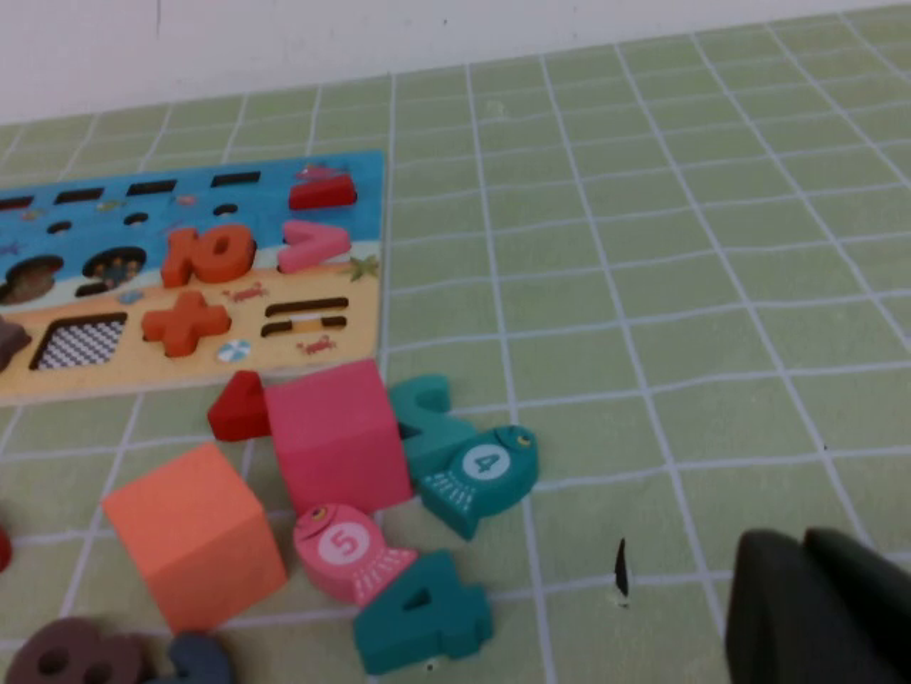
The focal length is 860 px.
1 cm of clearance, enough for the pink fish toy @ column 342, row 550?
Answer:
no
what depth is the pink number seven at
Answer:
The depth is 25.0 cm.
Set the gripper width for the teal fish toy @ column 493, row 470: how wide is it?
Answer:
I'd estimate 2.4 cm.
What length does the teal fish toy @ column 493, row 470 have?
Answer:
Around 4.0 cm long.
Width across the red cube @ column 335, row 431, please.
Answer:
I'd say 3.6 cm.
